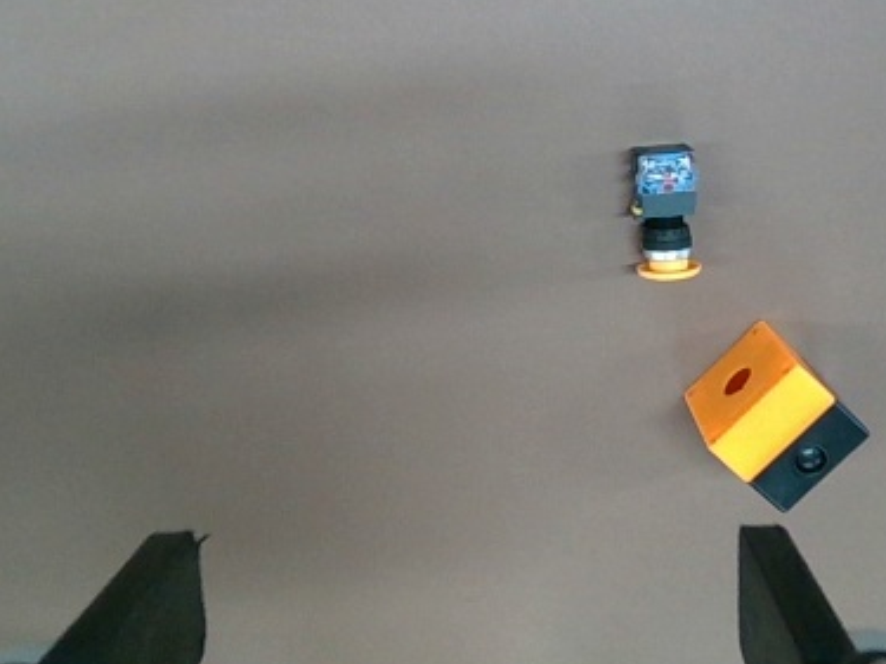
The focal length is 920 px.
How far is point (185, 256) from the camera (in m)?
0.56
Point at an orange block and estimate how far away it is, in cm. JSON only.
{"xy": [757, 398], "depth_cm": 52.2}
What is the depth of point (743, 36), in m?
0.54
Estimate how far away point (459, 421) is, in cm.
59.4
